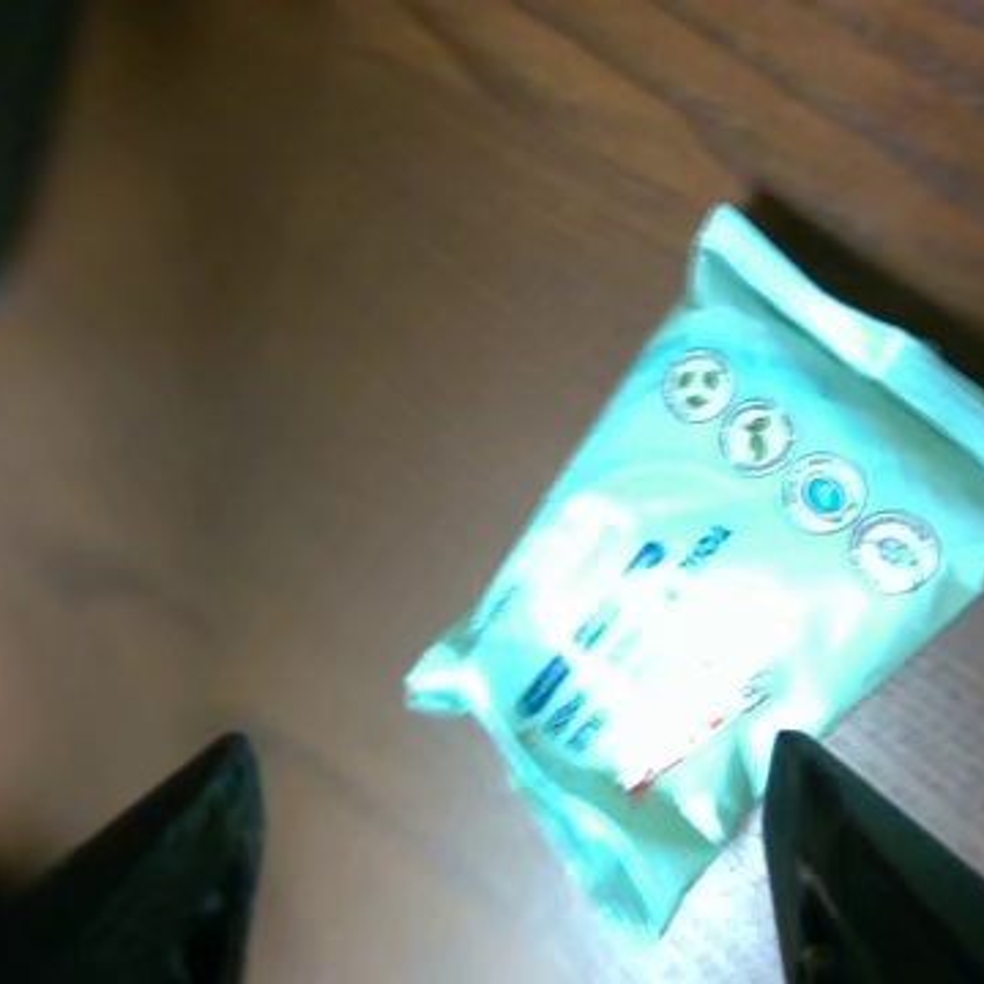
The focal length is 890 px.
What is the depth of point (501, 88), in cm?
21.5
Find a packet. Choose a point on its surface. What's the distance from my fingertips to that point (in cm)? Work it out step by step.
Where the fingertips would meet: at (501, 814), depth ≈ 9.5 cm
Packet: at (758, 558), depth ≈ 15.9 cm
Forward = object depth - fingertip depth = 15.9 - 9.5 = 6.4 cm
Right of the fingertips ≈ 4.6 cm
Down from the fingertips ≈ -2.2 cm
Distance = √(forward² + right² + down²) = √(6.4² + 4.6² + (-2.2)²) = 8.2 cm
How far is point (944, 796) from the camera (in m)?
0.173
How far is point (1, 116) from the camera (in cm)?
29.8
